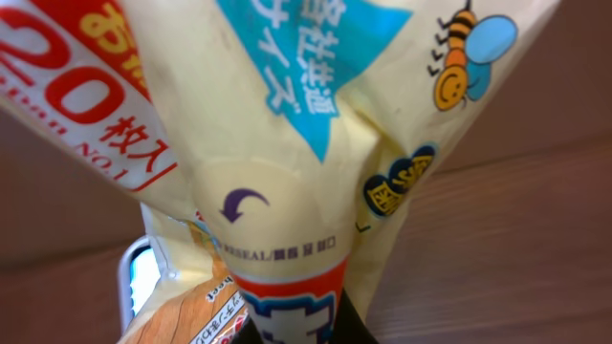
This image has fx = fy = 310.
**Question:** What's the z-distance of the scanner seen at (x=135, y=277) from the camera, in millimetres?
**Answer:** 257

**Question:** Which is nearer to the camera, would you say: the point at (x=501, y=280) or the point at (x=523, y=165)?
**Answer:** point at (x=501, y=280)

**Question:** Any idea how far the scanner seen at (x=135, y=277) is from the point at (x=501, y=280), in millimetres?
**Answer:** 327

